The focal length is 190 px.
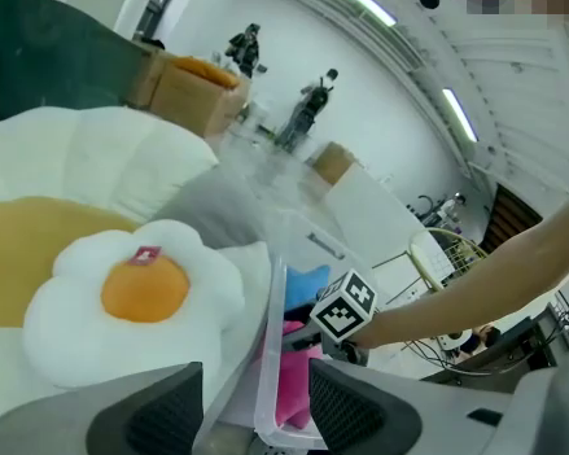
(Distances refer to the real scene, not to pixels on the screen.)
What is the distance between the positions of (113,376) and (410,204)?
19.777 feet

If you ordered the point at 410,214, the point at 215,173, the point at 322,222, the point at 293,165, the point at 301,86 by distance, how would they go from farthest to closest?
the point at 301,86 → the point at 293,165 → the point at 322,222 → the point at 410,214 → the point at 215,173

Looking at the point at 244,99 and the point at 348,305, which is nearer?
the point at 348,305

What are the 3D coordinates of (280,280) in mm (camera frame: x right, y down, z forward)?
(-6, 104, 379)

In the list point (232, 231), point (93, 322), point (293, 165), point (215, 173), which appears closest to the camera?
point (93, 322)

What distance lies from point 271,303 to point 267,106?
12.227 ft

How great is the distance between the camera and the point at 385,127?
3944 millimetres

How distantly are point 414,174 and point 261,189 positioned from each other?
464.8 centimetres

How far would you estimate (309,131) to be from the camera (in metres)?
3.51

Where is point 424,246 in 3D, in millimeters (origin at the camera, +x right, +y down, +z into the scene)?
(888, 91, 1146)

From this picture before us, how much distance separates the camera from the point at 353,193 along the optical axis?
2.10 metres

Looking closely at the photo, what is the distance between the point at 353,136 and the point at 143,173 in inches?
172.64

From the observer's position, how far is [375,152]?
13.899 ft

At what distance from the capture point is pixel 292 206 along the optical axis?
62.16 inches

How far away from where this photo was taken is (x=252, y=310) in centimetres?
30.6

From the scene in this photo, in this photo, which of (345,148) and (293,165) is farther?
(345,148)

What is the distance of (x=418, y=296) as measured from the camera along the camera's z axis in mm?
1558

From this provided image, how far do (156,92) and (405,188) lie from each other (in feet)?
17.24

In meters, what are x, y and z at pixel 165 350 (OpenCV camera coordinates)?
(-0.126, 0.129, 0.159)

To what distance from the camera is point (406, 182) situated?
15.199 feet

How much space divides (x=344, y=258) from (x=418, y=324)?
1.638 ft

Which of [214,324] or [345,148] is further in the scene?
[345,148]

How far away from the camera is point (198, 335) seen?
197 mm
